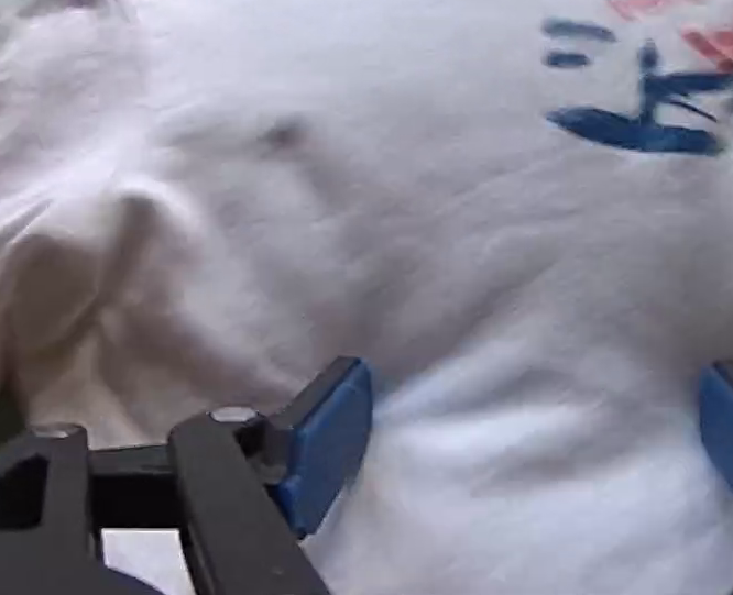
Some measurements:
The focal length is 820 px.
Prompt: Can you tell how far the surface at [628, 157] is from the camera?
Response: 172mm

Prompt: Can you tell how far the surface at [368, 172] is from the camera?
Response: 183mm

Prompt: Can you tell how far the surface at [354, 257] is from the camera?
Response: 172mm

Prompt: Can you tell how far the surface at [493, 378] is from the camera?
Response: 152mm

